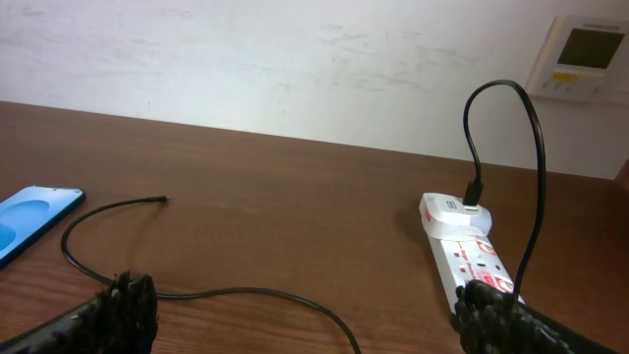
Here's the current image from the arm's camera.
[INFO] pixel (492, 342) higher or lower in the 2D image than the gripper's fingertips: lower
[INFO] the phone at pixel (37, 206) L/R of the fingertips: left
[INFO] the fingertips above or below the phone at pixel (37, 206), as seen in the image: below
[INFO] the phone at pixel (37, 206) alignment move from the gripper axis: left: 12.4 inches; down: 4.3 inches
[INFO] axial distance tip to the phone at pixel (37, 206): 9.5 inches
